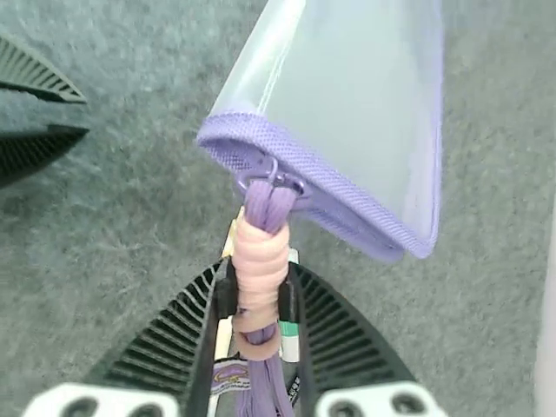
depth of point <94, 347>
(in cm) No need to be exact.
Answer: Roughly 25 cm.
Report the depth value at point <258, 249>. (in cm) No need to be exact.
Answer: 12 cm.
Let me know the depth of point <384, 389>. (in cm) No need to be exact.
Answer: 8 cm, roughly.
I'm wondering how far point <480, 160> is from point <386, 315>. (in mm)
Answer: Best guess: 153 mm.
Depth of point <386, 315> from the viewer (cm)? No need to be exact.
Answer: The depth is 33 cm.
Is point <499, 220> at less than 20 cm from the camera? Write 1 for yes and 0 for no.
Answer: 0
